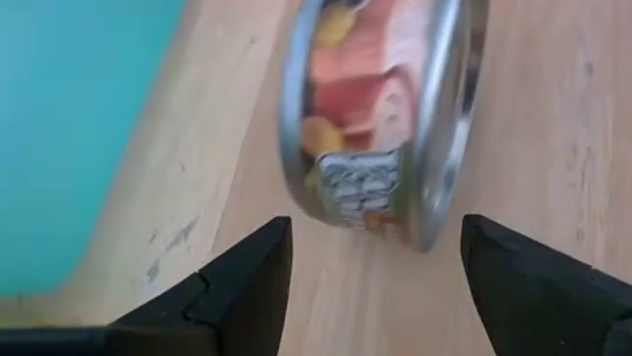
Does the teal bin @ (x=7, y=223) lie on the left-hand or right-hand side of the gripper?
Pretty sure it's left.
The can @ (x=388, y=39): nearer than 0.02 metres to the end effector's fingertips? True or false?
False.
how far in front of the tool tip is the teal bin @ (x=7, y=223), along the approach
I'd say 3.8 centimetres.
